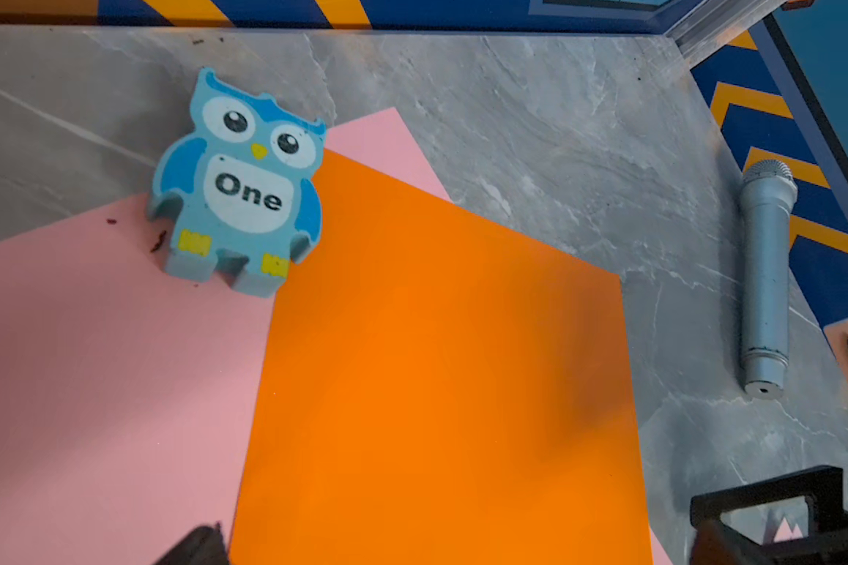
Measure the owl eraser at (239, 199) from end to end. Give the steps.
Actual size ≈ 6.8 cm
Edge pixels: (202, 282), (281, 108)
Apparent size = √((281 - 202)² + (282 - 108)²) = 191 px
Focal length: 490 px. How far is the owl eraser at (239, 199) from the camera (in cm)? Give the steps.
Depth = focal length × actual size / apparent size = 490 × 6.8 / 191 = 17.4 cm
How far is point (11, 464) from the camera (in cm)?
12.7
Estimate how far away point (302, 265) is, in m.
0.192
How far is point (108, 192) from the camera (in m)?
0.160
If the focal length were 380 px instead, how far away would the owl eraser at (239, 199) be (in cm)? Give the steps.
Depth = focal length × actual size / apparent size = 380 × 6.8 / 191 = 13.5 cm
